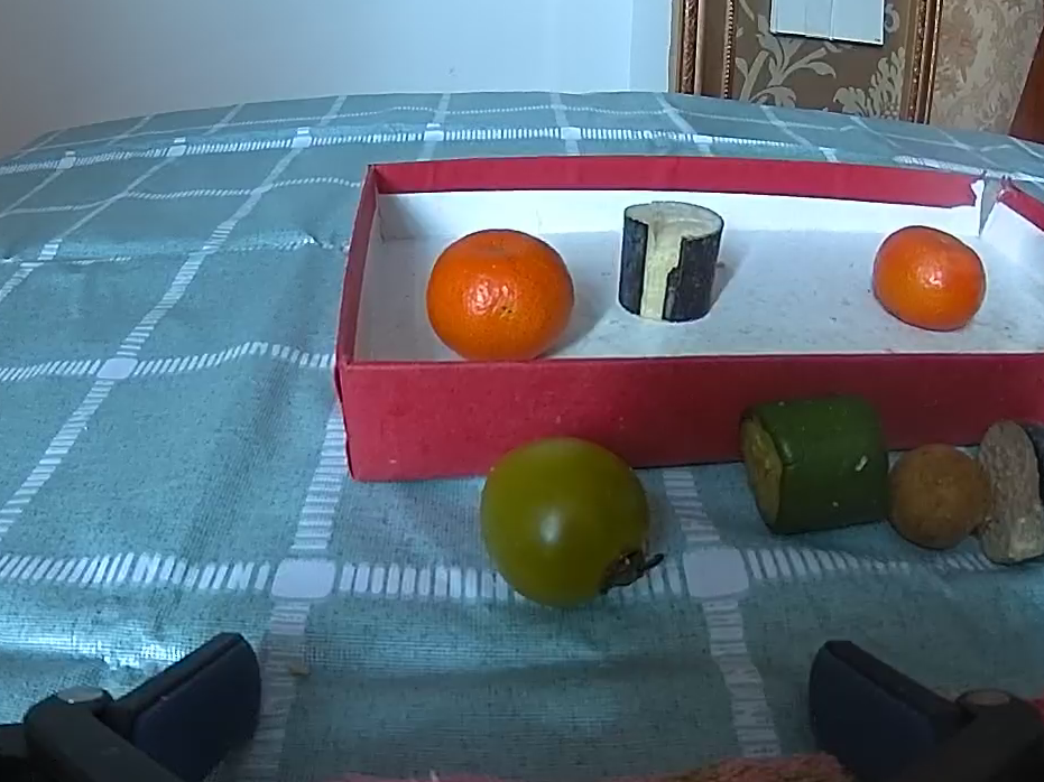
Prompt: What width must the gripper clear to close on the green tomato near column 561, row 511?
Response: 33 mm

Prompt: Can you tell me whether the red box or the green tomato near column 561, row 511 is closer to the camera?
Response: The green tomato

